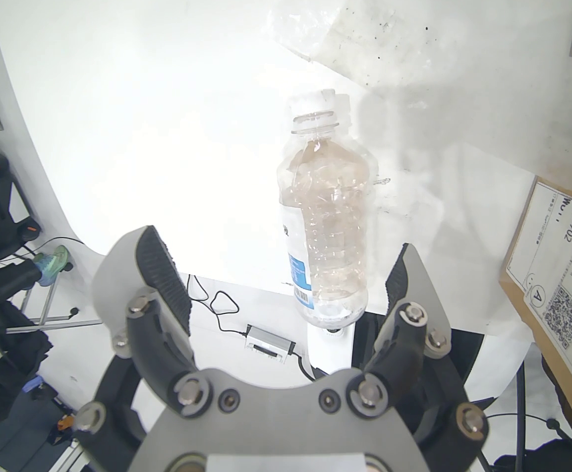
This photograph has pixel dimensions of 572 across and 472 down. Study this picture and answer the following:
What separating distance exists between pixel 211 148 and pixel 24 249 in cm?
231.2

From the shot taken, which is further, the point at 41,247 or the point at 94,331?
the point at 94,331

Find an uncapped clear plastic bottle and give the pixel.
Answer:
(327, 228)

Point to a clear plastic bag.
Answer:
(328, 22)

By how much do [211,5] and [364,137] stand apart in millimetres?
151

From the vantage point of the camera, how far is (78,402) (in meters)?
3.183

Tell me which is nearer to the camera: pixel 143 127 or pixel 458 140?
pixel 458 140

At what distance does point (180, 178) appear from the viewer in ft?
0.812

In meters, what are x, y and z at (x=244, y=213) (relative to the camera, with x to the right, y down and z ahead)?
(-0.043, -0.024, 0.247)

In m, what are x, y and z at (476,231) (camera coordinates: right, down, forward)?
(0.159, -0.004, 0.193)

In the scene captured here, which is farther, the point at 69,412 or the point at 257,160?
the point at 69,412

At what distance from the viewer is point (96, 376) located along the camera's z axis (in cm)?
243.1

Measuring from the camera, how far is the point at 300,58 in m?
0.166

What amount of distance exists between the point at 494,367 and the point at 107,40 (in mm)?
1001

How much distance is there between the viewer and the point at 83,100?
0.232 m

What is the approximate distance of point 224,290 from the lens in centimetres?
127.5

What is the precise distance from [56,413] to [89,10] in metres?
5.274

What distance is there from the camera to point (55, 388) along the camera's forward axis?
10.724ft

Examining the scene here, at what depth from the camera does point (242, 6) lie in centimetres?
15.8
